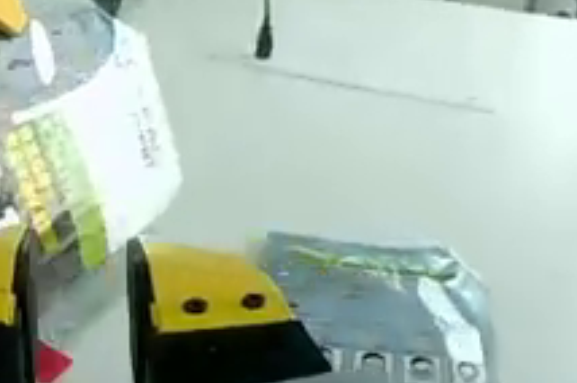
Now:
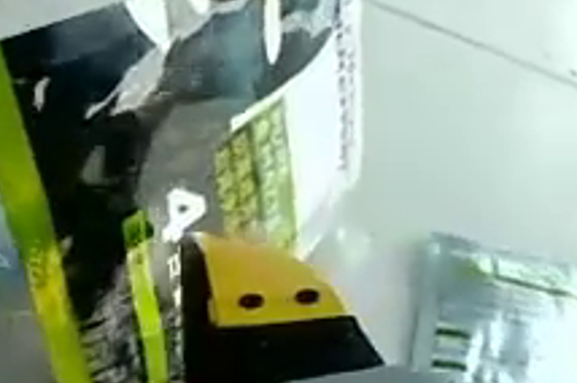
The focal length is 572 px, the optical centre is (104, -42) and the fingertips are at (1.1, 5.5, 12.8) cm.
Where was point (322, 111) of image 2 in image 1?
[119, 119]
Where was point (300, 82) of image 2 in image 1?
[77, 96]
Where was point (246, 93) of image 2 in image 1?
[24, 100]
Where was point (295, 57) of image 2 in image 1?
[69, 79]
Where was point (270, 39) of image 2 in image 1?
[42, 65]
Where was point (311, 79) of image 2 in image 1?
[89, 95]
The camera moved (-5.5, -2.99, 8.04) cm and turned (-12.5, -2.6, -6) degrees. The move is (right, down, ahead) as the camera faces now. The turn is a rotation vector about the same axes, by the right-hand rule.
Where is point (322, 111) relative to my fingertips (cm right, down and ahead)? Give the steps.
Match in image 1: (119, 119)
Lens distortion: too large to triangulate
Depth ≈ 16.1 cm
Right of the camera ≈ 6.6 cm
Down from the camera ≈ 4.7 cm
Offset = (right, down, depth) − fingertips = (6.6, 4.7, 16.1) − (1.1, 5.5, 12.8) = (5.5, -0.8, 3.3) cm
Would the fingertips close on that exact spot? no
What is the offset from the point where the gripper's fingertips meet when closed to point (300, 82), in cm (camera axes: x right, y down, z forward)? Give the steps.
Match in image 1: (77, 96)
Lens distortion: noticeable, but triangulation still works here
Without the rotation = (77, 96) rotated by (12.5, 2.6, 6) degrees = (96, -33)
Shift in x = 96 − 300 = -204 px
Pixels from centre = 96 − 104 = -8 px
Depth = (focal length × move right − pixels from centre × move ahead) / shift = (572 × (-5.5) − (-8) × 8.04) / (-204) = (-3146 − (-64.32)) / (-204) = -3081.68 / (-204) = 15.1 cm
Right of the camera ≈ 5.5 cm
Down from the camera ≈ 3.5 cm
Offset = (right, down, depth) − fingertips = (5.5, 3.5, 15.1) − (1.1, 5.5, 12.8) = (4.4, -2.0, 2.3) cm
Would the fingertips close on that exact spot? no
